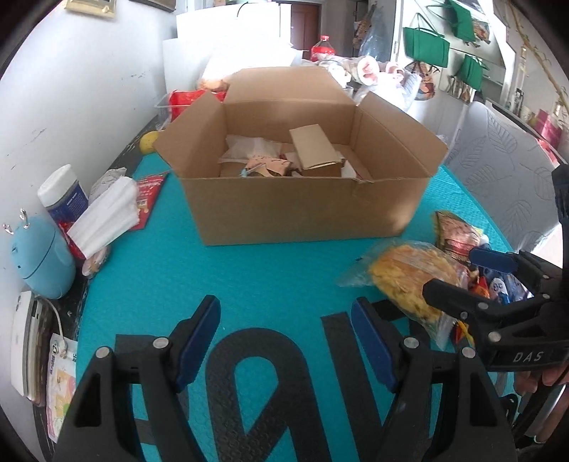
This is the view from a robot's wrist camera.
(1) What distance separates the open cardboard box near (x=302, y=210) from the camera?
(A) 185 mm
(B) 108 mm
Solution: (A) 185 mm
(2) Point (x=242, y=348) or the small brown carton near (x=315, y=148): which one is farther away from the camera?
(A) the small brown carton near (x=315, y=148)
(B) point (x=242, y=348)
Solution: (A) the small brown carton near (x=315, y=148)
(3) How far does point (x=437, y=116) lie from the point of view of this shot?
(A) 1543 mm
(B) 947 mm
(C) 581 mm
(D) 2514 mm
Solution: (A) 1543 mm
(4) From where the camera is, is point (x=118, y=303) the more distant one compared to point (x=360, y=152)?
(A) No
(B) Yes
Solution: (A) No
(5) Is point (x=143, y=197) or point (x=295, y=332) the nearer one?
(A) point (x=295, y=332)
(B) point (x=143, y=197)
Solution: (A) point (x=295, y=332)
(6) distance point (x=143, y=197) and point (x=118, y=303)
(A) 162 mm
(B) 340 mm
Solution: (A) 162 mm
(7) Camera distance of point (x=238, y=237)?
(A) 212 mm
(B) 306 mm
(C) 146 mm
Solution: (A) 212 mm
